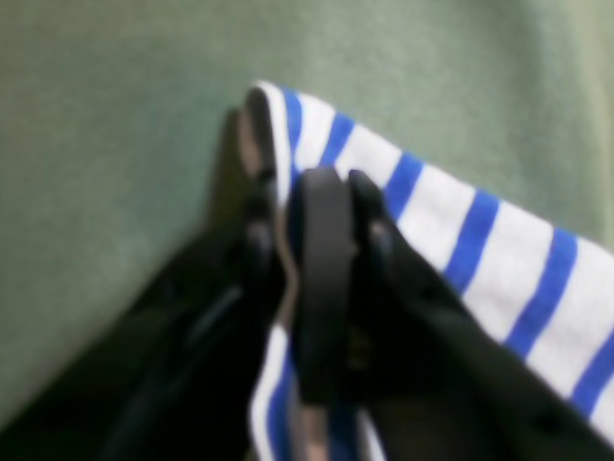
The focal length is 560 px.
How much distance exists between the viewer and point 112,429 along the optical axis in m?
0.060

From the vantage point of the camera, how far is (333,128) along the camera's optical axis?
0.402ft

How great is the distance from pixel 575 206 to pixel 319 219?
0.250ft

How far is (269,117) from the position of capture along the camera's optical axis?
118 millimetres

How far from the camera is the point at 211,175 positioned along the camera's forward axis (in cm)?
12.4

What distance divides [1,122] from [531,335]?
123 millimetres

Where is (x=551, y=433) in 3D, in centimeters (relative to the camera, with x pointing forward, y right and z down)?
(6.2, 2.7, 2.2)

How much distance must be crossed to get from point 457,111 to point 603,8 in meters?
0.054

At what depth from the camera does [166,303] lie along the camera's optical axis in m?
0.082

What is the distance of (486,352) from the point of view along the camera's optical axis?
0.242 feet

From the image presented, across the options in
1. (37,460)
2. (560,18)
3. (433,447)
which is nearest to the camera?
(37,460)

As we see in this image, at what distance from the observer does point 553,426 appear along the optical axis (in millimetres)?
63

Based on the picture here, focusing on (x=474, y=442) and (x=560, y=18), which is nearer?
(x=474, y=442)

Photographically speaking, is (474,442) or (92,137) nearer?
(474,442)

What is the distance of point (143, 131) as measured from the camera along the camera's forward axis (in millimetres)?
122

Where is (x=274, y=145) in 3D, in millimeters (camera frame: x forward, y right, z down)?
(115, -7, -17)

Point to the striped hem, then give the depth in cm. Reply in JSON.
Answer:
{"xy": [558, 278], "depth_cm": 12.6}
